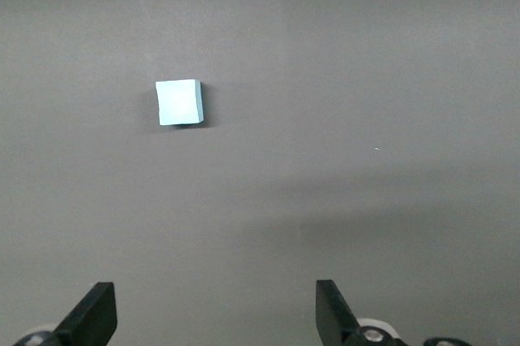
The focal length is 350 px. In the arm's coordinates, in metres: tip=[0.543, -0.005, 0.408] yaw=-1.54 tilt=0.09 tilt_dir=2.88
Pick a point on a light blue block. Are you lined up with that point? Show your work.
Light blue block: at (179, 98)
Going straight down, the gripper lands at: (239, 166)
Offset right in the image ≈ -0.085 m
Offset up in the image ≈ 0.110 m
Image right, in the arm's axes = (cos(yaw), sin(yaw)) = (cos(-1.54), sin(-1.54)) = (0.031, -1.000)
Image up, in the arm's axes = (-sin(yaw), cos(yaw)) = (1.000, 0.031)
Move = offset right × image right + offset up × image up = -0.085 × (0.031, -1.000) + 0.110 × (1.000, 0.031) = (0.107, 0.088) m
New position = tip + move = (0.543, -0.005) + (0.107, 0.088) = (0.650, 0.083) m
Length of the move = √(0.107² + 0.088²) = 0.139 m
Lined up (within 0.02 m)? 0.139 ≥ 0.02, so no
